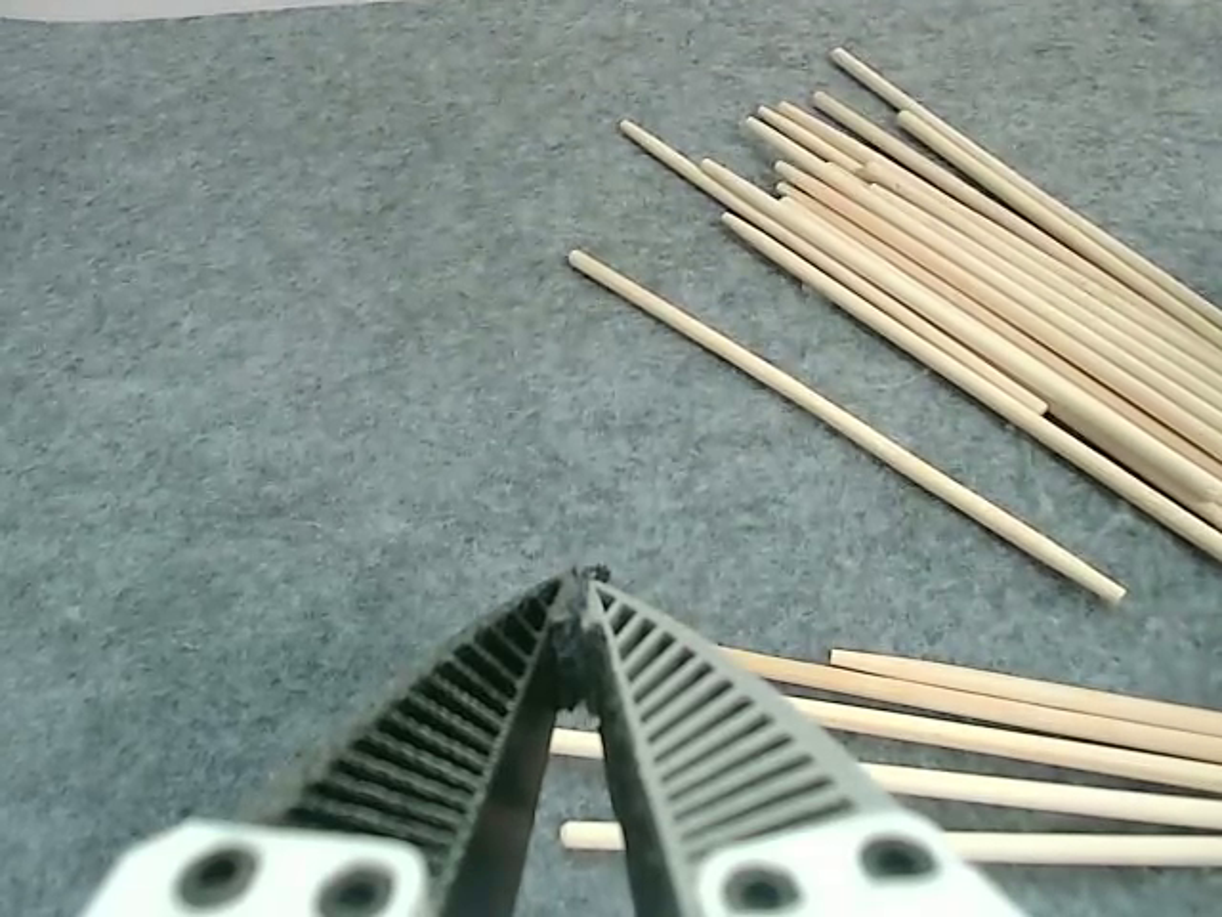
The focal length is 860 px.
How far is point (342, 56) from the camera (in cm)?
40.2
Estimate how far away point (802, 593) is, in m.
0.22
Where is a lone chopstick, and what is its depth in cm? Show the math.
Pixel: (841, 426)
Edge pixels: (571, 253), (1121, 598)
Size in the image = sqrt((1121 - 571)**2 + (598 - 253)**2) = 649 px
Physical size ~ 19.5 cm
Distance from the camera = focal length * physical size / size in the image = 860 * 19.5 / 649 = 25.8 cm
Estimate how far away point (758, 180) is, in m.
0.32
